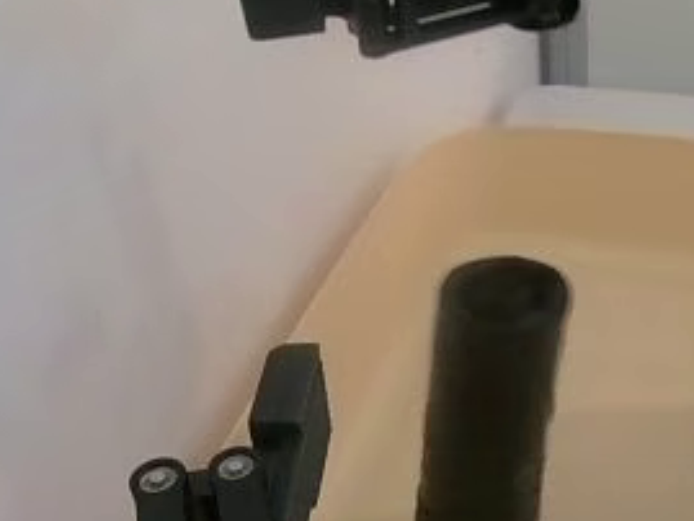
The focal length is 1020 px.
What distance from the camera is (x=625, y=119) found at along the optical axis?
2.454 ft

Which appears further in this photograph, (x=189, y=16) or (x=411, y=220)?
(x=411, y=220)

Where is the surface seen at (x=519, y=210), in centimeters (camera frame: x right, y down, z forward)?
(10.4, -3.0, 60.2)

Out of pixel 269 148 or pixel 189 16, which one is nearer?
pixel 189 16

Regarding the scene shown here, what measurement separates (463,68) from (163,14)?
0.34m

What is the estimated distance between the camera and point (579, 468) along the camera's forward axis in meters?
0.47

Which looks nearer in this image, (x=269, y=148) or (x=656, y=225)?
(x=269, y=148)

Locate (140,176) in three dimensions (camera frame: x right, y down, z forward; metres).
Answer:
(-0.070, -0.029, 0.368)

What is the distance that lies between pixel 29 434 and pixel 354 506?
0.575 feet

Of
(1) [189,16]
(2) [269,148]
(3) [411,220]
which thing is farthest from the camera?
(3) [411,220]

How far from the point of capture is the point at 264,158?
44.6 centimetres

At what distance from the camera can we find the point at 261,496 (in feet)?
0.51

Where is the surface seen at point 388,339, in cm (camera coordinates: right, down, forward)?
(2.2, 4.1, 53.1)

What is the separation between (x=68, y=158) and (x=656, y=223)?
362mm

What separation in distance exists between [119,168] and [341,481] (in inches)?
7.65

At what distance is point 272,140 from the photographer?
1.472 ft

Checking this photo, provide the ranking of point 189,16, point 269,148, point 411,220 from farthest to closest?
1. point 411,220
2. point 269,148
3. point 189,16

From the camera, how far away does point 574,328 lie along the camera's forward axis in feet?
1.79

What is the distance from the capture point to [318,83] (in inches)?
19.08

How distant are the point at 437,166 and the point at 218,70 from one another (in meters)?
0.20

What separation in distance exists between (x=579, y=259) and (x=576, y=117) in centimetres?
21.2

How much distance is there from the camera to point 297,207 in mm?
479

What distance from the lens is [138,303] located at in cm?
37.8
